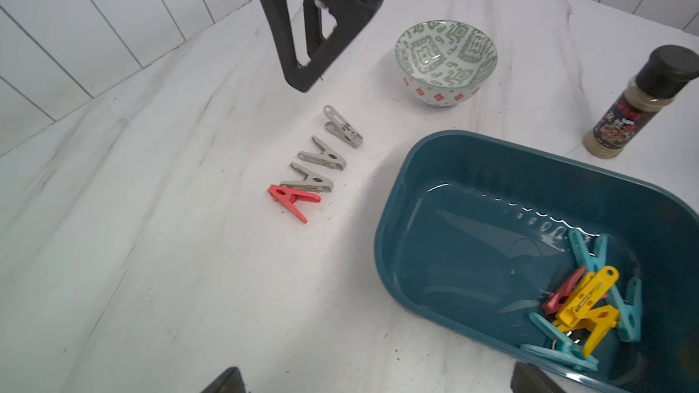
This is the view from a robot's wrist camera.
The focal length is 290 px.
**Question:** Facing the same way as the lens, would the light blue clothespin at (566,354) be off to your right or left?
**Answer:** right

**Question:** Which direction in the camera image, right or left, would you advise sending the gripper so it ends up nearer the light blue clothespin at (566,354)?
**Answer:** right

**Question:** Compared with the light blue clothespin at (566,354), does the yellow clothespin at (594,286) have more room between it and the photo's bottom edge?
**Answer:** yes

